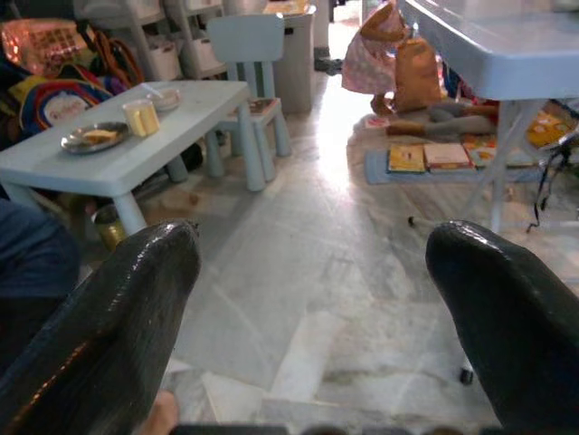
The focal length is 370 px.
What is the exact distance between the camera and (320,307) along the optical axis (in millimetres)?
1068

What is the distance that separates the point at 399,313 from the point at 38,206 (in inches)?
43.69

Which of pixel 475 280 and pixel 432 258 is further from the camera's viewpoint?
pixel 432 258

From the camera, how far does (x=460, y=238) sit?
3.53 inches

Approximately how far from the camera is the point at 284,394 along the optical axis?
2.896 ft

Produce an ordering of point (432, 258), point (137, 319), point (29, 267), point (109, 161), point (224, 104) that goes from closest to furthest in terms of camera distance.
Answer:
point (137, 319) < point (432, 258) < point (29, 267) < point (109, 161) < point (224, 104)

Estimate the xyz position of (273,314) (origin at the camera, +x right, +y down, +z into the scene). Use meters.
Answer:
(-0.055, 0.277, 1.063)

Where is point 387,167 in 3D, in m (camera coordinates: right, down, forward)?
(0.416, -0.225, 1.619)

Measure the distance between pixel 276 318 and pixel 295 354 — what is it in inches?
5.05

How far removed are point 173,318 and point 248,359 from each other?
94.2 centimetres

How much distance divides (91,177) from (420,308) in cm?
92.0

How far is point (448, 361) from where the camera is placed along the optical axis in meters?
0.91

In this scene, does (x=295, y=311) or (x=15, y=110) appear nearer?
(x=295, y=311)

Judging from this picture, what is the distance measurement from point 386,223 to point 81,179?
0.97 m

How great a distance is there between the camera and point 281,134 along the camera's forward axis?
175.8 centimetres

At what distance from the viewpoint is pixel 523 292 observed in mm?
69

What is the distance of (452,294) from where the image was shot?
3.61 inches

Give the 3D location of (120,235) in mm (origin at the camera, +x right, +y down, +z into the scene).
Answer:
(-587, 56, 1256)

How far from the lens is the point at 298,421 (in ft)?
2.73

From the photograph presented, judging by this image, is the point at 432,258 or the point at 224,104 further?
the point at 224,104

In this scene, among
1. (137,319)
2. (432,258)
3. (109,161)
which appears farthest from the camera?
(109,161)

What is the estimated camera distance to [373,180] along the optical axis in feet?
5.11

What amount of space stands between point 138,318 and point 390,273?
1.14m
